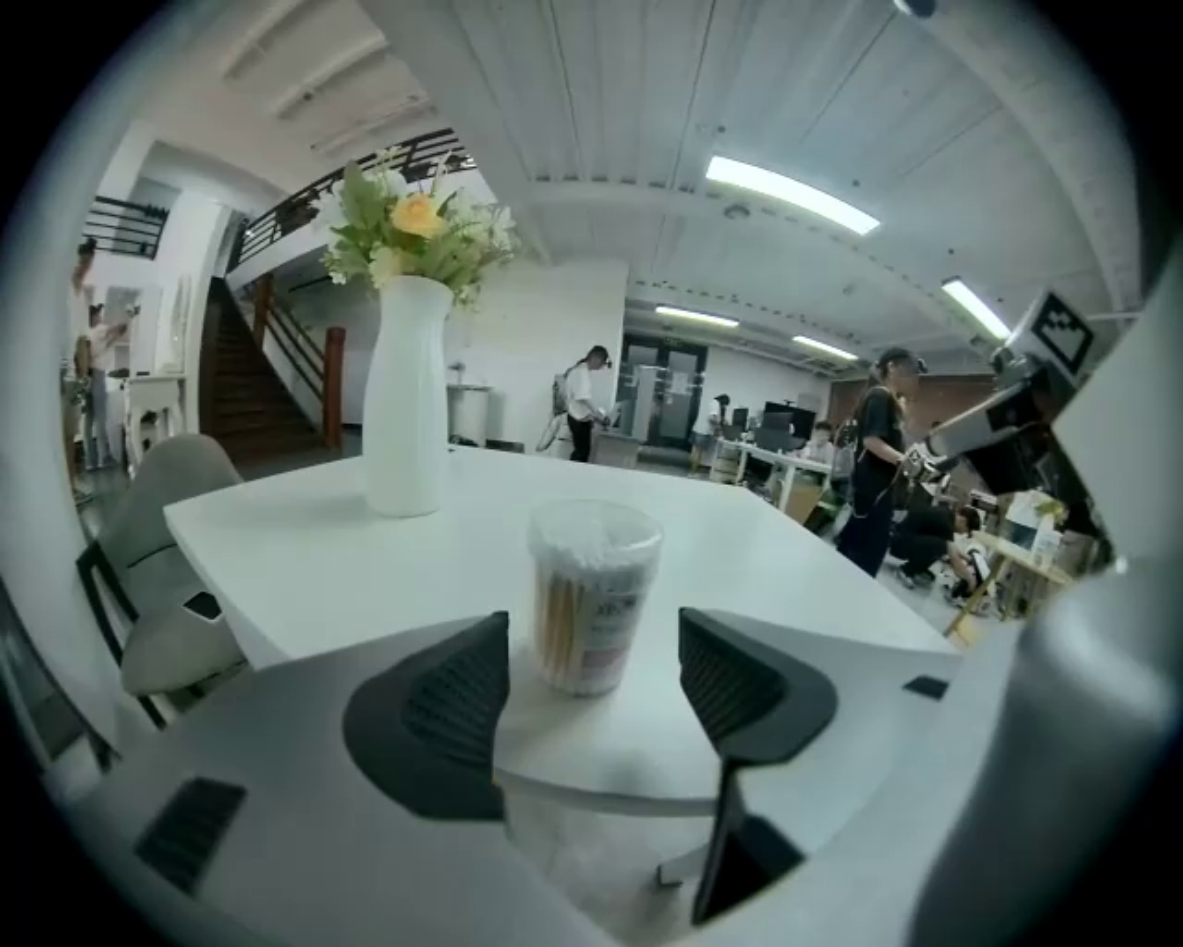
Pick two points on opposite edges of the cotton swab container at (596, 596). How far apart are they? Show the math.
True size ≈ 4.4 cm
Opposite edges: (533, 597), (646, 597)
Size in the image = 646 - 533 = 113 px
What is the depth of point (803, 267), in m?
2.192
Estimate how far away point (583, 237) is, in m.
2.563
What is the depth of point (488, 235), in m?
0.251
